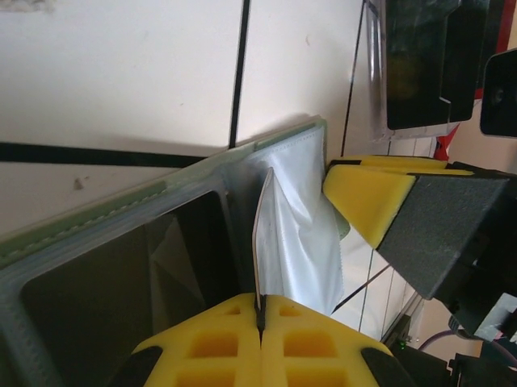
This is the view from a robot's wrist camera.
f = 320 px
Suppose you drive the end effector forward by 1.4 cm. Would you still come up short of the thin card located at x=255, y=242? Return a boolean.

True

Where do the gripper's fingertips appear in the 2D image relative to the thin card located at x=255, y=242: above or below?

Below

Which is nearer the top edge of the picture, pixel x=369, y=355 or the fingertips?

The fingertips

